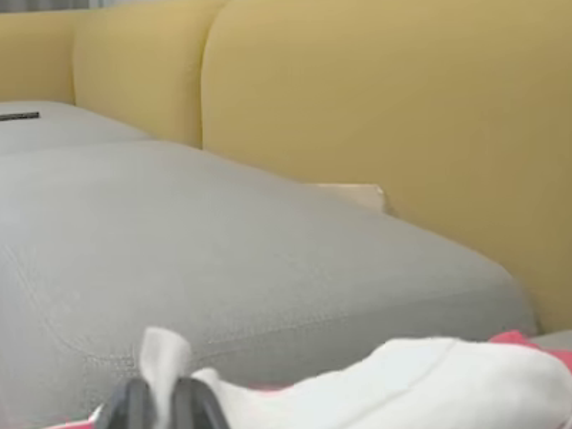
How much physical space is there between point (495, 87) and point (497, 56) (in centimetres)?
3.6

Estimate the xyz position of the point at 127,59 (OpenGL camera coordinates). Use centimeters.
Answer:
(-47.5, 46.2, -213.0)

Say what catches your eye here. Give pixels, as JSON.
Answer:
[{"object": "white cloth", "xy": [385, 424]}]

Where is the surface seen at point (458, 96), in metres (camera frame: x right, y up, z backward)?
(0.216, 0.147, -0.990)

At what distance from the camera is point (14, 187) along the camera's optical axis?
116.4 cm

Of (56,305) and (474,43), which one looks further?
(474,43)

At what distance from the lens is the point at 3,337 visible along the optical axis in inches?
32.30

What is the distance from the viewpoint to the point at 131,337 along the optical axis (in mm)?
626

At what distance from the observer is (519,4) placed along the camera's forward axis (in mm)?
922

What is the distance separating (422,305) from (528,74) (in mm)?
312

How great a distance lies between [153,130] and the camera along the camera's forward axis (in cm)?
196.3

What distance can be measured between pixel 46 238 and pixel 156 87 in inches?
44.25

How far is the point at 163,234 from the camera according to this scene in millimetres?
865

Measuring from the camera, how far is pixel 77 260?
2.616 feet

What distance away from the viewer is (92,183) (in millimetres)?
1135

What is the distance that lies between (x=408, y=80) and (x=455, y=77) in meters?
0.093

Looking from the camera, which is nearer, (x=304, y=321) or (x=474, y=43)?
(x=304, y=321)

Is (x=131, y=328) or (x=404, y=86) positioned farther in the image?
(x=404, y=86)
